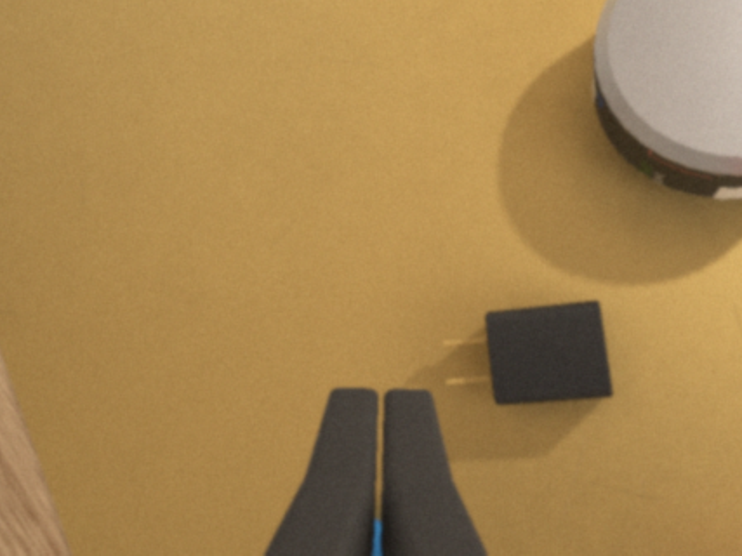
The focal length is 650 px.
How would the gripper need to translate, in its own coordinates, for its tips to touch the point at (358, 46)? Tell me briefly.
Looks like 0.4 in left, 2.1 in up and 7.0 in forward.

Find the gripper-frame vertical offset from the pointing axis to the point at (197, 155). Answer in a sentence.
Offset is 0.3 in up.

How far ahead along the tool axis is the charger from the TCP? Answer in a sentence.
That'd be 2.8 in.

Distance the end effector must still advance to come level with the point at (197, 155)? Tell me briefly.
6.7 in from the fingertips.

